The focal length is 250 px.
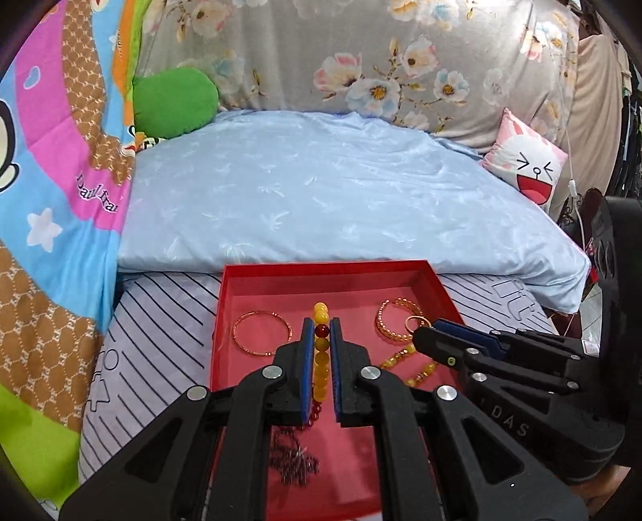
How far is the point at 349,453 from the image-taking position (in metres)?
0.162

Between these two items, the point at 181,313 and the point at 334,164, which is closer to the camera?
the point at 181,313

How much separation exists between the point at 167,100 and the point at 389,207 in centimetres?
74.5

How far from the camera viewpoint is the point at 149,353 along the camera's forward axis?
19.9cm

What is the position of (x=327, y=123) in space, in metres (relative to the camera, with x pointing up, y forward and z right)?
(0.481, 0.773, 0.022)

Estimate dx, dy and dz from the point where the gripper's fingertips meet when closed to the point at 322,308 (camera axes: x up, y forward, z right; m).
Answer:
(0.008, 0.004, 0.001)

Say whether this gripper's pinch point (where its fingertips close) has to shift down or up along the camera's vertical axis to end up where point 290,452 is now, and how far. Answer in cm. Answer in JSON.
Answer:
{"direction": "down", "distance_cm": 11.2}

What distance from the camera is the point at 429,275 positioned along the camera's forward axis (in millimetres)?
279

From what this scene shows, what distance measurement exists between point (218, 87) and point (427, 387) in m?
1.058

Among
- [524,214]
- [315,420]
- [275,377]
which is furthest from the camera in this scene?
[524,214]

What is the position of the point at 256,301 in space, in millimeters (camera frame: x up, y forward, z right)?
(-47, 270, -73)

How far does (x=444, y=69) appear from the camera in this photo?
0.672m

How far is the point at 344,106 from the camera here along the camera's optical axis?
2.777 ft

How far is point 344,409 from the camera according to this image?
6.3 centimetres

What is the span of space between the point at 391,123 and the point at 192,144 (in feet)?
2.597

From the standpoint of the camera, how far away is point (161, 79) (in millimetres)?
518

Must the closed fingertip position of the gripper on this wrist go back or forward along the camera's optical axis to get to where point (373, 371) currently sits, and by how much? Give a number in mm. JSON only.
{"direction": "back", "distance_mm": 55}

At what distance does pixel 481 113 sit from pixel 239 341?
1.214 meters

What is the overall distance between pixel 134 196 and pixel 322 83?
2.541ft

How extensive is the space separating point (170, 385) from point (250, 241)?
7.44 inches

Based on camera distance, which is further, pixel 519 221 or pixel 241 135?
pixel 241 135

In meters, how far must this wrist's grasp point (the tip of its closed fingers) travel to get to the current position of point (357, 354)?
0.042

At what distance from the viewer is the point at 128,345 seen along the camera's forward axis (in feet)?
0.648

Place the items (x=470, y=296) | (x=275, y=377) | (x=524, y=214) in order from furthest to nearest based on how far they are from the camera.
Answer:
(x=524, y=214)
(x=470, y=296)
(x=275, y=377)

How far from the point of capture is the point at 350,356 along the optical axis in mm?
88

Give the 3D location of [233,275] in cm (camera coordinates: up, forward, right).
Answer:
(-1.6, 25.1, -9.3)

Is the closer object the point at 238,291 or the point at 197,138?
the point at 238,291
